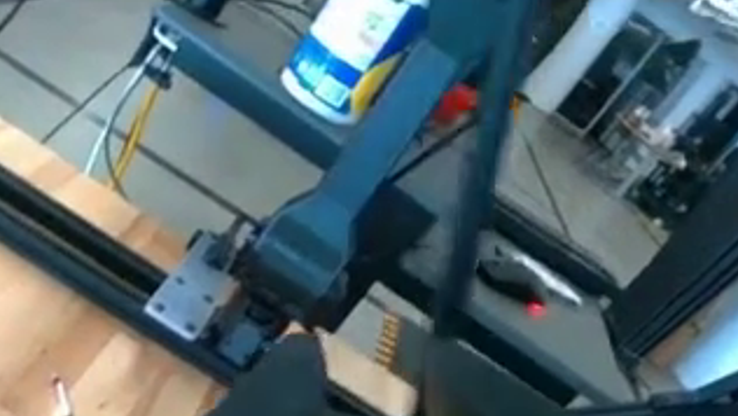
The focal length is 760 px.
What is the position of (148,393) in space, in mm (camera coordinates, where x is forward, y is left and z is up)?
(564, 170, -142)

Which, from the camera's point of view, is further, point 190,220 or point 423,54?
point 190,220

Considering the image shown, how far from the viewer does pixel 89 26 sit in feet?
11.42

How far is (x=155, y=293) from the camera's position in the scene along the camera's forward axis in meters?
0.64

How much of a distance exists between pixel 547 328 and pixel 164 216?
1.72 metres

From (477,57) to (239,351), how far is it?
300mm

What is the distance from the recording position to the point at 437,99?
0.57m

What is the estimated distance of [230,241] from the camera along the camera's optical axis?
0.76m

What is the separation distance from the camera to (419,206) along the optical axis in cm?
90.7

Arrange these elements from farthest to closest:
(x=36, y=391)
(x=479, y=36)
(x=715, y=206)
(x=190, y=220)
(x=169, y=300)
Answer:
(x=715, y=206), (x=190, y=220), (x=169, y=300), (x=479, y=36), (x=36, y=391)

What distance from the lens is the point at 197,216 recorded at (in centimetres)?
259.4

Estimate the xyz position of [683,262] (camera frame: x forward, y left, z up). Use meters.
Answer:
(3.750, -1.508, -0.268)

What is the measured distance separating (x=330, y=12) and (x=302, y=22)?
25.7 cm

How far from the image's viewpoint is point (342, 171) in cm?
58.6

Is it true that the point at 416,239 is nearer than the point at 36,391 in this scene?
No

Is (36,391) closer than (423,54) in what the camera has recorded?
Yes

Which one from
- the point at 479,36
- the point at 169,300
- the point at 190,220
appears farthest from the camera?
the point at 190,220

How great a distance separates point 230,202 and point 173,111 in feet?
2.03

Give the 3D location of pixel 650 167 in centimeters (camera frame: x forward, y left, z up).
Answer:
(462.8, -166.1, 24.0)

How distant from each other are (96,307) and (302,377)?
0.57m

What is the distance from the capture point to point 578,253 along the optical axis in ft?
4.21

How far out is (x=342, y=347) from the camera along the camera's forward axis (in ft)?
2.55

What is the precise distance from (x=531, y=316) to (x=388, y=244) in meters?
0.24
